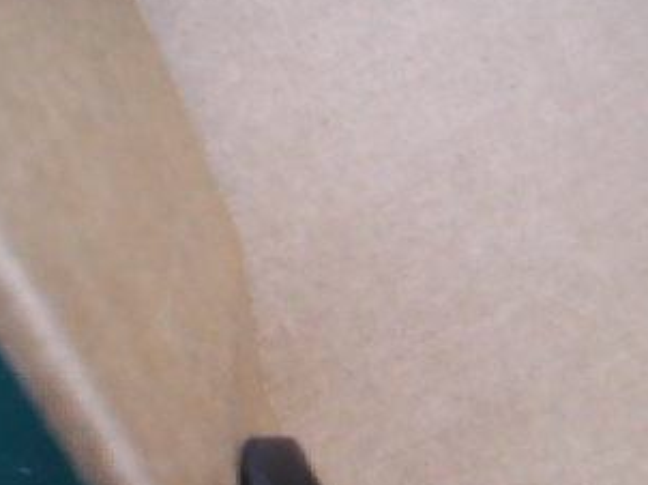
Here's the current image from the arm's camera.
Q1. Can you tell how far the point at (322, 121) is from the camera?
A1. 228 mm

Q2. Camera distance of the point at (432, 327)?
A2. 240 mm

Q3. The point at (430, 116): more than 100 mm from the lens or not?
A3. yes

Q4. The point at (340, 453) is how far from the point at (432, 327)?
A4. 35 mm

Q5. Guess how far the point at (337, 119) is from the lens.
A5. 228 mm

